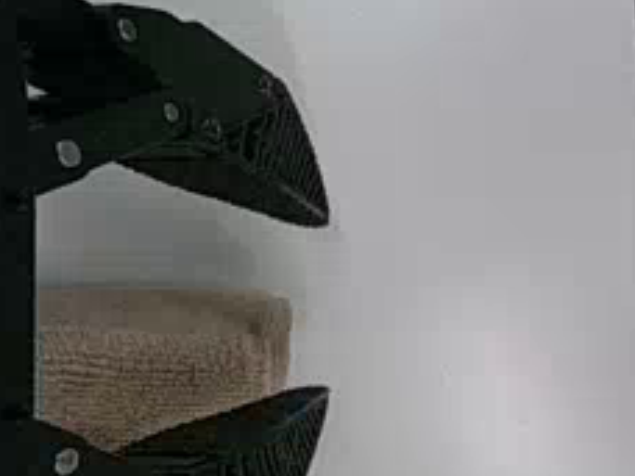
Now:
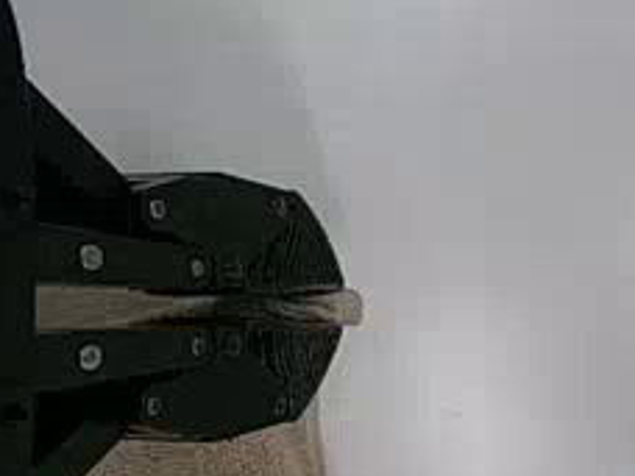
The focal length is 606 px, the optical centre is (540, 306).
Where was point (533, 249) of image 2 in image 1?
[507, 188]
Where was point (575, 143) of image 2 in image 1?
[541, 65]
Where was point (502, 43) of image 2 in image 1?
out of view
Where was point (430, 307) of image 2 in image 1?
[390, 260]
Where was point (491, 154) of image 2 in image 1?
[441, 79]
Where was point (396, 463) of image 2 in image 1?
[375, 440]
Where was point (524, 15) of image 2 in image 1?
out of view
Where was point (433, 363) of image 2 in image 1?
[403, 324]
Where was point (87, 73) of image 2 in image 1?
out of view
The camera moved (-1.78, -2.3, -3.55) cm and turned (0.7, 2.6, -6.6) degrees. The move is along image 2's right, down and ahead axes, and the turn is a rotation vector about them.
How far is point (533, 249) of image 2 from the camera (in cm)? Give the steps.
Same point in image 1: (507, 188)
Lens distortion: small
With the camera's turn undone = (507, 188) rotated by (-0.7, -2.6, 6.6) degrees = (493, 191)
Parallax in y = 191 - 249 = -58 px
Pixels from centre = 191 - 306 = -115 px
Depth = (focal length * move down - pixels from centre * move ahead) / parallax = (606 * (-2.3) - (-115) * (-3.55)) / (-58) = (-1393.8 - 408.25) / (-58) = -1802.05 / (-58) = 31.1 cm
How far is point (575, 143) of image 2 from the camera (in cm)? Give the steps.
Same point in image 1: (541, 65)
Lens distortion: small
With the camera's turn undone = (541, 65) rotated by (-0.7, -2.6, 6.6) degrees = (541, 74)
Parallax in y = 74 - 143 = -69 px
Pixels from centre = 74 - 306 = -232 px
Depth = (focal length * move down - pixels from centre * move ahead) / parallax = (606 * (-2.3) - (-232) * (-3.55)) / (-69) = (-1393.8 - 823.6) / (-69) = -2217.4 / (-69) = 32.1 cm
